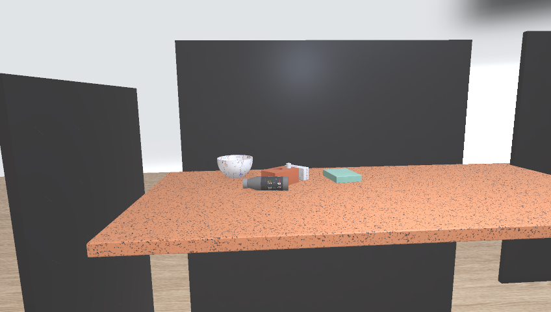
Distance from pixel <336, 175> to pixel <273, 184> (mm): 230
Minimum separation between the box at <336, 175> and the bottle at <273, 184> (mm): 165
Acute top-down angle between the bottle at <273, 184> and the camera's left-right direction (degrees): 4
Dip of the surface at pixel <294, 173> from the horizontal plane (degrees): 89
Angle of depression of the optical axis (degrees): 9
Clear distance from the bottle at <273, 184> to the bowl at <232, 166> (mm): 119
